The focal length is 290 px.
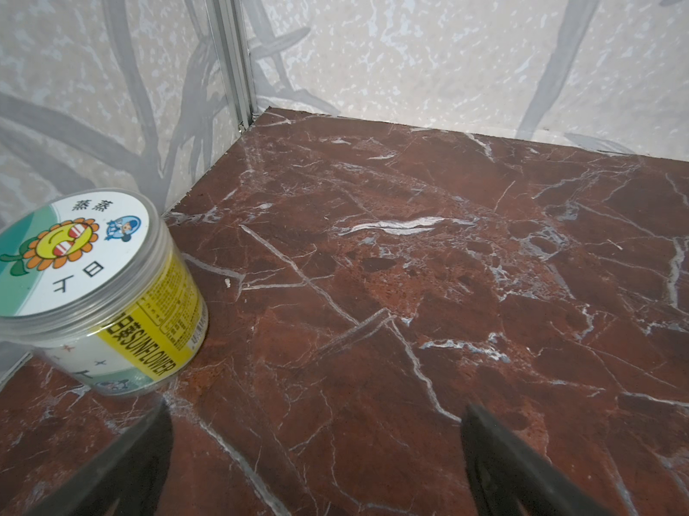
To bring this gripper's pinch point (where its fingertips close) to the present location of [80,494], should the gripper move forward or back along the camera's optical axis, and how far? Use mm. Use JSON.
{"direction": "back", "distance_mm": 38}

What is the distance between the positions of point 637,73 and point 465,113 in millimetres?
160

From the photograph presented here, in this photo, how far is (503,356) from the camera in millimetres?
199

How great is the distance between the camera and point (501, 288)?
0.234 m

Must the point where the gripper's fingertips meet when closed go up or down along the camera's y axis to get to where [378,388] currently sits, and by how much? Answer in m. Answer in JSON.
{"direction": "down", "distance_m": 0.024}

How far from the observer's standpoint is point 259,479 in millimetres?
147

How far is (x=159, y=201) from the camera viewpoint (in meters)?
0.326

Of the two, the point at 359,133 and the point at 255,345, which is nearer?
the point at 255,345

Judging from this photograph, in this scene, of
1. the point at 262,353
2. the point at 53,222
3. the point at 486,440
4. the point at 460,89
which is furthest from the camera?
the point at 460,89

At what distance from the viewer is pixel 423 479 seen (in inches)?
6.05

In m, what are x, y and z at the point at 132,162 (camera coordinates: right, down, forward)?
(-0.225, -0.095, 0.284)

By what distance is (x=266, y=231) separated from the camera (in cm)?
25.9

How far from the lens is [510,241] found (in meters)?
0.266

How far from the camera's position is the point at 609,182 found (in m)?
0.328

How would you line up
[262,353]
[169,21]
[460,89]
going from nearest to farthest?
[262,353], [169,21], [460,89]

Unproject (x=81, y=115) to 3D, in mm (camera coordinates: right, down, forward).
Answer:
(-230, -117, 229)

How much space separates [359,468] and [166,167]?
13.79 inches

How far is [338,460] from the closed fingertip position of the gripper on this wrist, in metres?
0.079

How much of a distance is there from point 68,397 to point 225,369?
95 millimetres

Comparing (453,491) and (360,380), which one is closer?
(453,491)

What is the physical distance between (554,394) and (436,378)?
0.068 meters

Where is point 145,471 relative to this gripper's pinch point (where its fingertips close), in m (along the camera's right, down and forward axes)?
(-0.046, 0.007, -0.018)

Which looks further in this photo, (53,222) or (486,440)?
(53,222)

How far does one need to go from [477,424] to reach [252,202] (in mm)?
255

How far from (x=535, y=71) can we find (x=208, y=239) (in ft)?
1.294

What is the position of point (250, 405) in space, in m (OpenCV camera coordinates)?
(-0.057, 0.082, 0.168)

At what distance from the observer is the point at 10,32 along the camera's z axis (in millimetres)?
175
